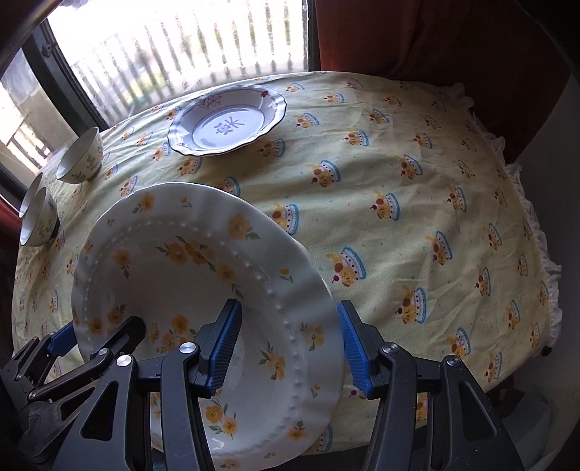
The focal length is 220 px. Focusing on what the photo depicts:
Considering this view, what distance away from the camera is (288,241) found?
0.104m

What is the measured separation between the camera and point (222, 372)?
77mm

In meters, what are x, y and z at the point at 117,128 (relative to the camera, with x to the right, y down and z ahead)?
(-0.404, -0.285, 0.356)

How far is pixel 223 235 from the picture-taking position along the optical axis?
10.8cm

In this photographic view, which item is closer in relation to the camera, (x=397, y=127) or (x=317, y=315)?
(x=317, y=315)

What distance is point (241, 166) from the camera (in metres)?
0.273

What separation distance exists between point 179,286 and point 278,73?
86.39 inches

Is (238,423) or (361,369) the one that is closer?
(361,369)

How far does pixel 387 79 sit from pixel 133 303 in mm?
544

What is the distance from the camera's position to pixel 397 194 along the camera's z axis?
0.800 ft

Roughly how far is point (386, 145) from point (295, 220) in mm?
179

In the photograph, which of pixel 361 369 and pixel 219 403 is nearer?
pixel 361 369

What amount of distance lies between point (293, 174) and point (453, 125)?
35.5 centimetres

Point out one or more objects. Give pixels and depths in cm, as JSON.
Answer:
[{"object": "yellow printed tablecloth", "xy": [417, 181], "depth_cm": 24.8}]

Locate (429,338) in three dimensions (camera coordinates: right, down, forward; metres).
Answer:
(0.147, 0.094, 0.184)

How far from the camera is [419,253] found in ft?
0.708

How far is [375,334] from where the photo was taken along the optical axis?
8.6 centimetres

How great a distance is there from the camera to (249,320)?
12.2 centimetres
